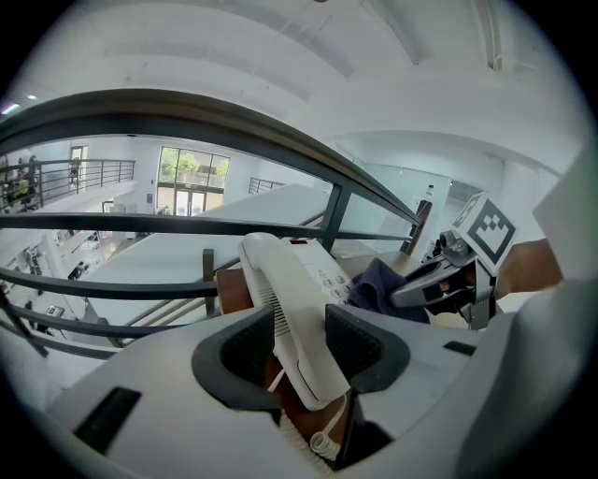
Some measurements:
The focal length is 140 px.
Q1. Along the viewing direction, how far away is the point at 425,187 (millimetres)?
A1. About 3292 mm.

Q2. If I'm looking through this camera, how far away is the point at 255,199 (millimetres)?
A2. About 1913 mm.

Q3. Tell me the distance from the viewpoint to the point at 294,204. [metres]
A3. About 2.523 m.

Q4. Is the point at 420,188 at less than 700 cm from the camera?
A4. Yes.

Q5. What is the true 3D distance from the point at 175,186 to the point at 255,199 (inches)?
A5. About 323.0 in.

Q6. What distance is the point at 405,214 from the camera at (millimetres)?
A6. About 878 mm.

